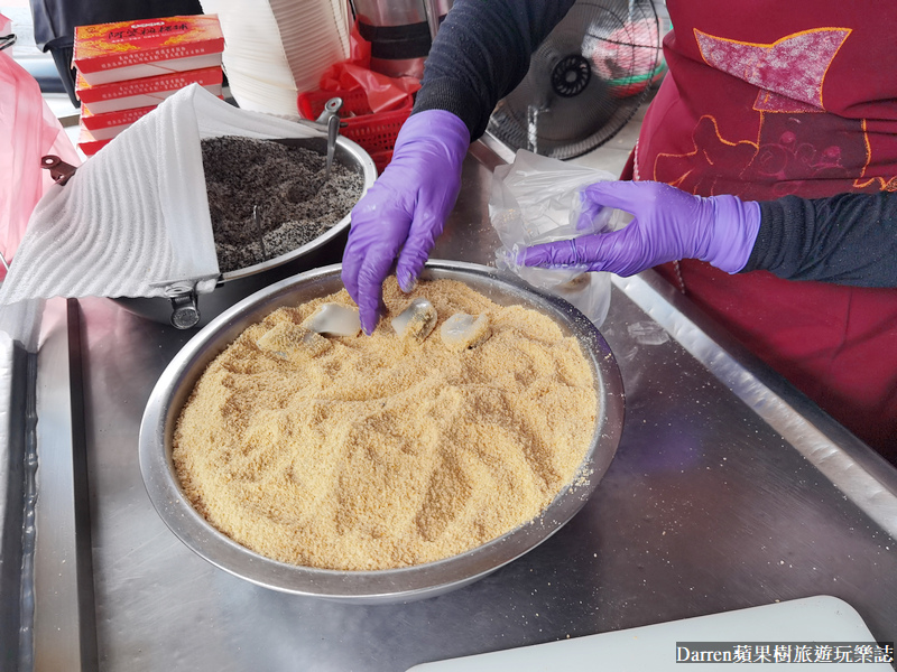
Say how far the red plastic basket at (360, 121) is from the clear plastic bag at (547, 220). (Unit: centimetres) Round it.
36cm

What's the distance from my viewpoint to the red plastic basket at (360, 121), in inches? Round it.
39in

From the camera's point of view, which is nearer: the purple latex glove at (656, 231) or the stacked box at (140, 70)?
the purple latex glove

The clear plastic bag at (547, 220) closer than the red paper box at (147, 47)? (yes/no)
yes

